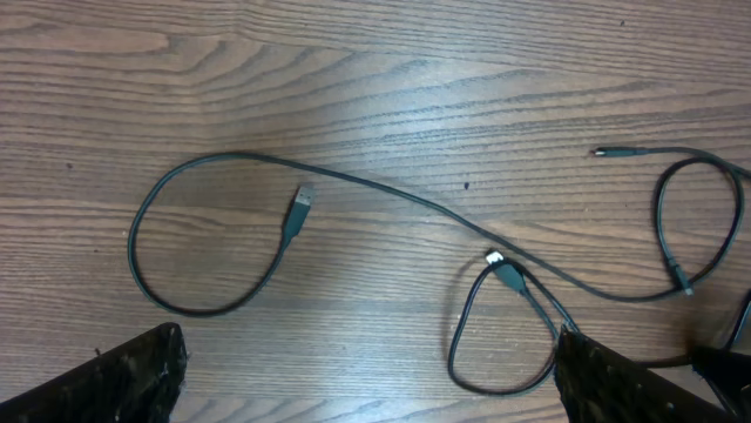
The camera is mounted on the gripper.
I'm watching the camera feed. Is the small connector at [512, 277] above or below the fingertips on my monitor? above
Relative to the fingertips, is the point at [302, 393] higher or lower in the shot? lower
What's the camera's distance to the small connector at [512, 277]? 0.318 meters
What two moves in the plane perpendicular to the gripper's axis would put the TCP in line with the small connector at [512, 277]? right 0.113 meters; down 0.117 meters
